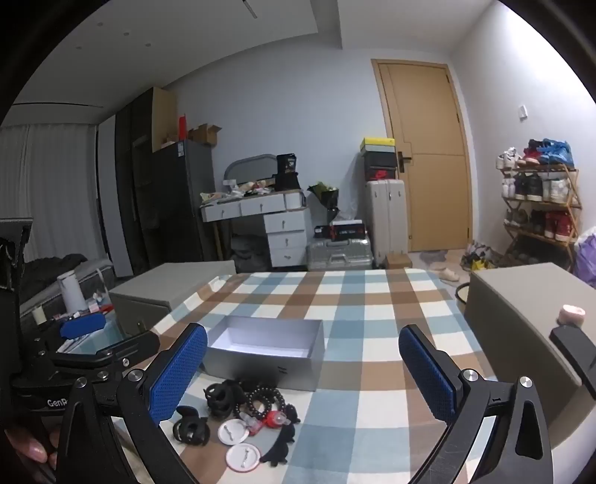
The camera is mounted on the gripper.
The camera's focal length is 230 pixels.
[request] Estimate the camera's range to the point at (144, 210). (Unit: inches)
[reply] Close to 83.8 in.
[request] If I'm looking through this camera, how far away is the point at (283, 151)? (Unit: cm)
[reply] Roughly 214.9 cm.
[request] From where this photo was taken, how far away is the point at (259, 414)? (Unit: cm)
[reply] It's roughly 23.2 cm from the lens.
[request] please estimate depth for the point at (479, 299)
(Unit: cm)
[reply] 41.1 cm, roughly.
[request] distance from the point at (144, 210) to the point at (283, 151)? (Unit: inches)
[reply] I'd say 67.0 in.
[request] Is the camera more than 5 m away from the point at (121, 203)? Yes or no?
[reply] No
